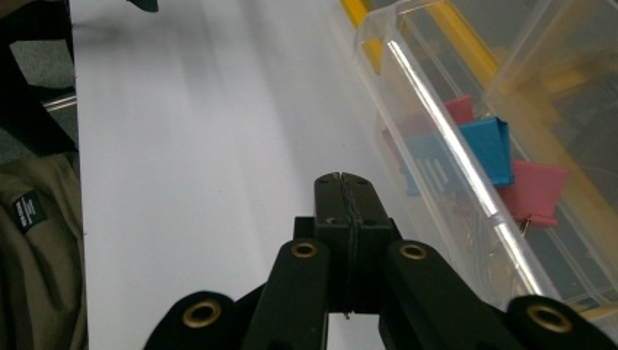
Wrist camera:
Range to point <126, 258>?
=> 274 mm.
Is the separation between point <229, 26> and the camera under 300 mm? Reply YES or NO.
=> NO.
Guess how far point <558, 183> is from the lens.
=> 139 mm.
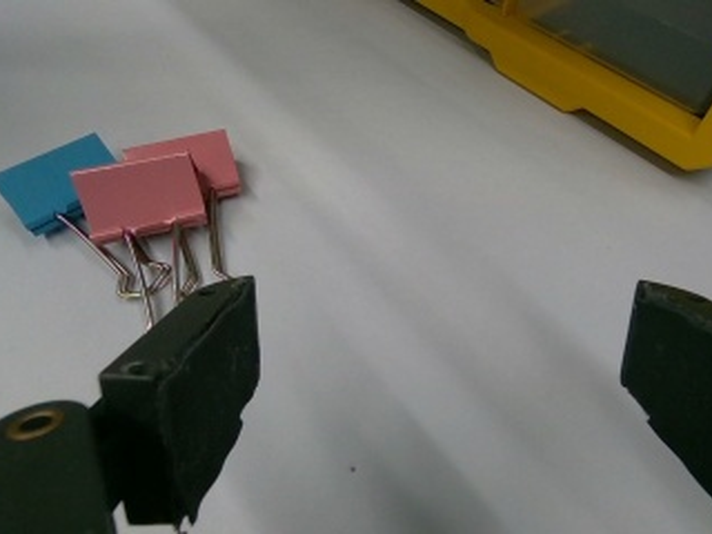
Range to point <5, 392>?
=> 164 mm.
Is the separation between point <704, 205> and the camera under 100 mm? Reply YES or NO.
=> NO.
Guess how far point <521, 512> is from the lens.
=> 134 mm.
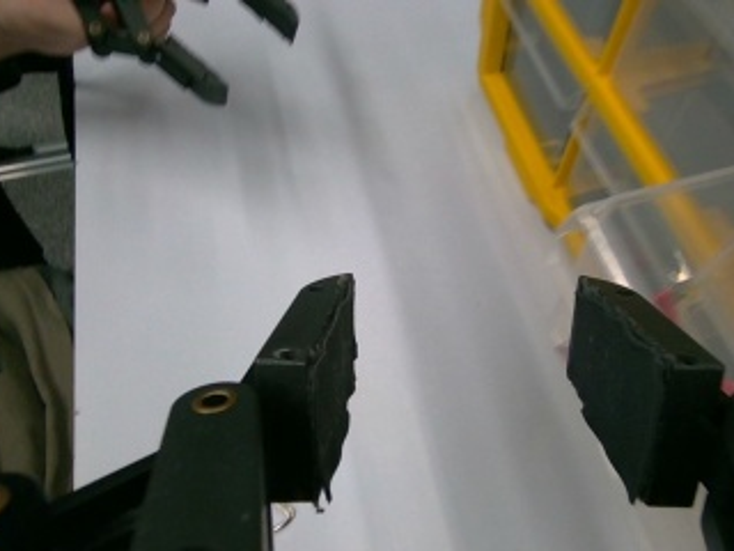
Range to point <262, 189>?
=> 386 mm.
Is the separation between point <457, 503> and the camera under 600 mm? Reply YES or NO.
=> YES.
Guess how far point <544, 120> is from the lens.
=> 335 mm.
